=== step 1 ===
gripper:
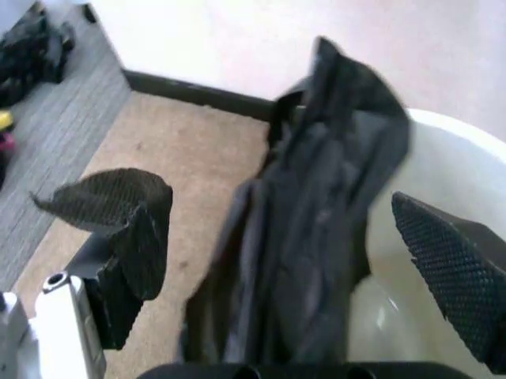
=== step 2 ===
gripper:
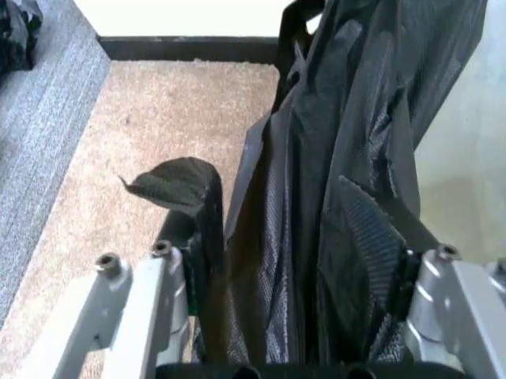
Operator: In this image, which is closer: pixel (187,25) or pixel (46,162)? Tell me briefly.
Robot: Should be pixel (187,25).
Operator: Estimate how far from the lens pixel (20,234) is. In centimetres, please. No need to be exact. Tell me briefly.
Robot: Close to 58 cm.
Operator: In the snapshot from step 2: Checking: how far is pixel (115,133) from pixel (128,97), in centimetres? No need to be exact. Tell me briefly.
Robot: 8 cm or so.
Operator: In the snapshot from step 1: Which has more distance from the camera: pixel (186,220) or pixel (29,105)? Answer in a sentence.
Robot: It's pixel (29,105).
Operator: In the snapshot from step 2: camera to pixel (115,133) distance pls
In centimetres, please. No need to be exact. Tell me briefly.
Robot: 61 cm from the camera.
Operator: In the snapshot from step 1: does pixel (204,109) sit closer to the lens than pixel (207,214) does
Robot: Nope
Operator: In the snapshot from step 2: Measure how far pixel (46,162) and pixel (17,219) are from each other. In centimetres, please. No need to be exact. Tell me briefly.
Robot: Best guess: 12 cm.
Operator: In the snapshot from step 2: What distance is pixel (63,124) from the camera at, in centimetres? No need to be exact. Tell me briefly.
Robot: 67 cm.
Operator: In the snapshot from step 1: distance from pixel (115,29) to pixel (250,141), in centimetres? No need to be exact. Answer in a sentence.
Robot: I get 41 cm.
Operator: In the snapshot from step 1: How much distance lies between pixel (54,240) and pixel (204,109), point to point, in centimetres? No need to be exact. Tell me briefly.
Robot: Roughly 43 cm in a straight line.
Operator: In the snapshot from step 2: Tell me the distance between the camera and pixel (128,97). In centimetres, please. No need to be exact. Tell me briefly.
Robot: Approximately 64 cm.
